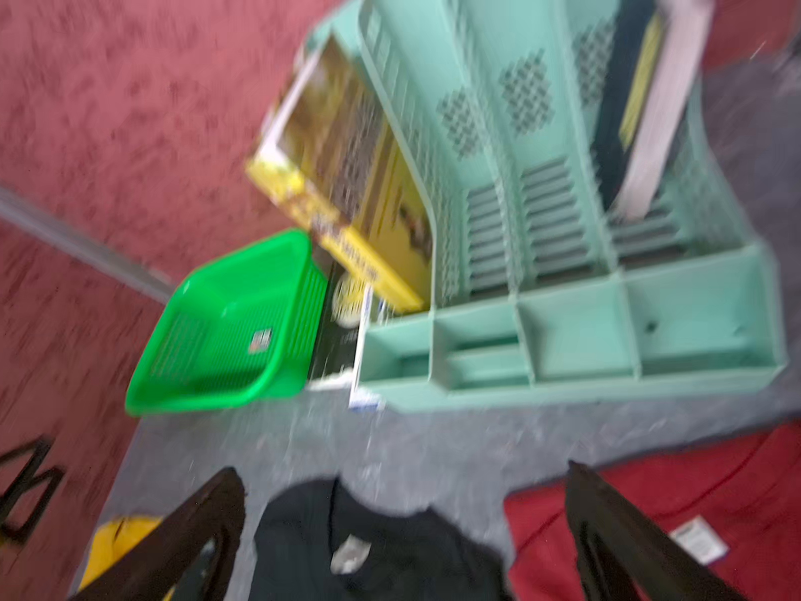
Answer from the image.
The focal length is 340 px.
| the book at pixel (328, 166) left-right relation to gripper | left |
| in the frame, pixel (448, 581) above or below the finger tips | below |
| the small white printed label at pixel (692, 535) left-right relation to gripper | right |
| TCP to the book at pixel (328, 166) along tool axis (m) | 0.244 |
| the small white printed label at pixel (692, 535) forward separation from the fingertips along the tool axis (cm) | 7.8 |
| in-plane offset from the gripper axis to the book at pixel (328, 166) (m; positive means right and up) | (-0.062, 0.051) |
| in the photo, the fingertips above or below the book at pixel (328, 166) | below |
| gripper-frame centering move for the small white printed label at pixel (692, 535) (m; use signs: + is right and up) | (0.202, -0.154) |
